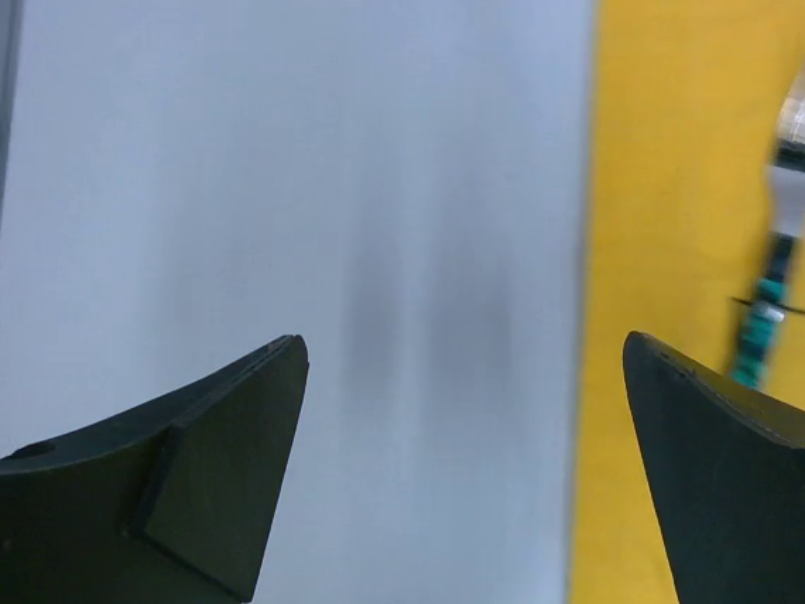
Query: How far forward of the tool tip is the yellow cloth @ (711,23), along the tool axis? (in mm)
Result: 159 millimeters or so.
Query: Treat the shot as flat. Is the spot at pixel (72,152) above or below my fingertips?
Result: The spot at pixel (72,152) appears above the fingertips in the shot.
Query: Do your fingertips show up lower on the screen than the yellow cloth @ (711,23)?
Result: Yes.
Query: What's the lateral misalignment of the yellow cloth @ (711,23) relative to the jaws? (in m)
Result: Something like 0.108 meters to the right.
